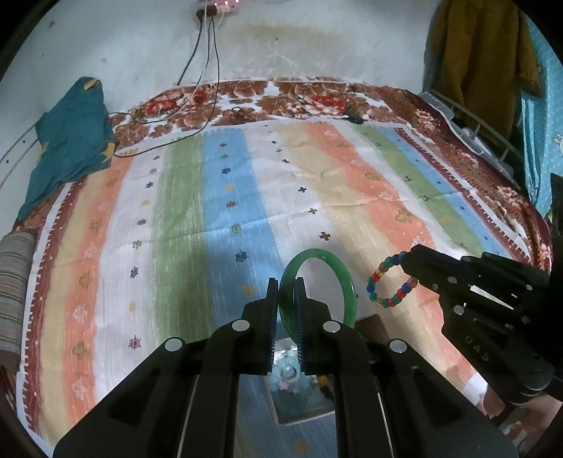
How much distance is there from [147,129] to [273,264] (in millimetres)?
682

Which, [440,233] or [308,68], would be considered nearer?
[440,233]

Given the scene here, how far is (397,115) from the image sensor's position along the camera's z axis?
0.798 meters

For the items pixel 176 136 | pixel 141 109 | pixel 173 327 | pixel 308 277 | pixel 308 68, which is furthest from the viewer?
pixel 308 68

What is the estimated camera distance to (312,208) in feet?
1.328

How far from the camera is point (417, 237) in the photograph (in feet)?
1.254

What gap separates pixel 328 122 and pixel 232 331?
2.481ft

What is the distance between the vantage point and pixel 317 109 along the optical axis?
2.380 ft

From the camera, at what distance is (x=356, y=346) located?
6.5 cm

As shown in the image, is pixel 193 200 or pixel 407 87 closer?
pixel 193 200

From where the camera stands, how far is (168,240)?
0.341m

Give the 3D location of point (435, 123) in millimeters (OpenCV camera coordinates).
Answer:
(768, -553, 803)

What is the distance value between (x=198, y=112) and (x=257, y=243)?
0.613 meters

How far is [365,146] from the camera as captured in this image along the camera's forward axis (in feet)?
1.942

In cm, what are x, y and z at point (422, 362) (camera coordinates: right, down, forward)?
(4.6, 4.4, 5.2)

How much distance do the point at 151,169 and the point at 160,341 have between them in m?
0.426

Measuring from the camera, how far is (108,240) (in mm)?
322
